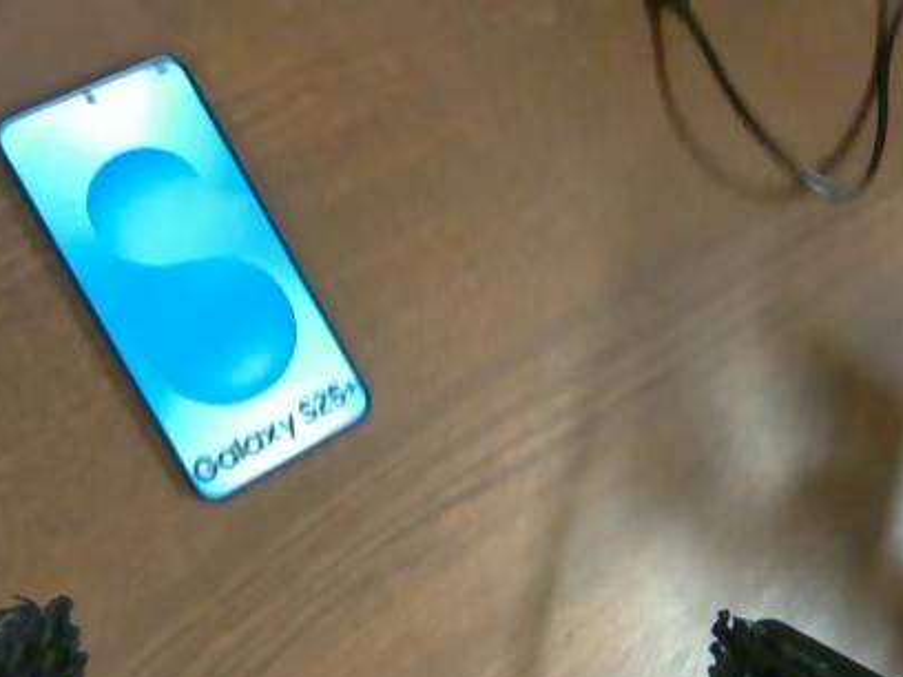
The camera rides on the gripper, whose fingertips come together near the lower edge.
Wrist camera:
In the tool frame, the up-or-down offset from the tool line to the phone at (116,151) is 4cm up.
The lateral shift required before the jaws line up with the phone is 11cm left.
